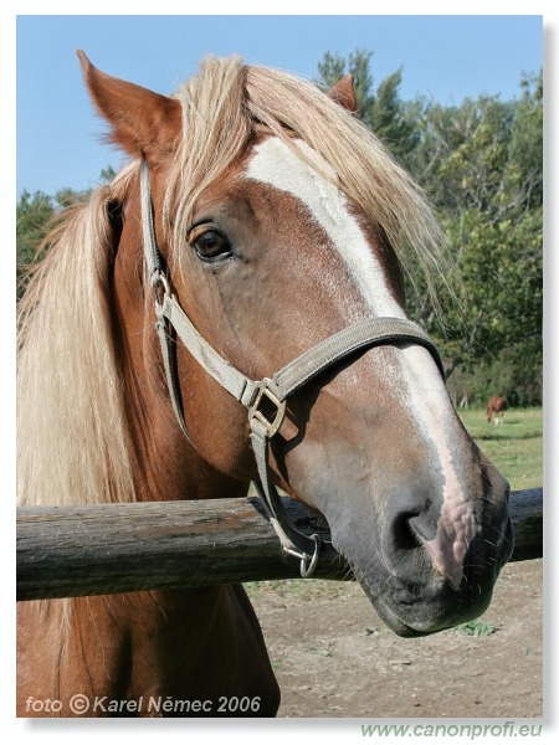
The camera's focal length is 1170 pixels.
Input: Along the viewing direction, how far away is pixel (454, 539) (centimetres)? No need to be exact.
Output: Roughly 124cm from the viewpoint.
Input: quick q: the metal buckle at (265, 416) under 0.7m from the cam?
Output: No
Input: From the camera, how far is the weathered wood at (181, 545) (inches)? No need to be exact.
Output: That's 58in.
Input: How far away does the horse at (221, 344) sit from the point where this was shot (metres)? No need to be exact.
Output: Estimated at 1.46m.
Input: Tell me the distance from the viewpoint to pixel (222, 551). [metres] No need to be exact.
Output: About 1.51m.
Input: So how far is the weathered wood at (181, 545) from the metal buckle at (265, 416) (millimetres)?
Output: It comes to 205mm.
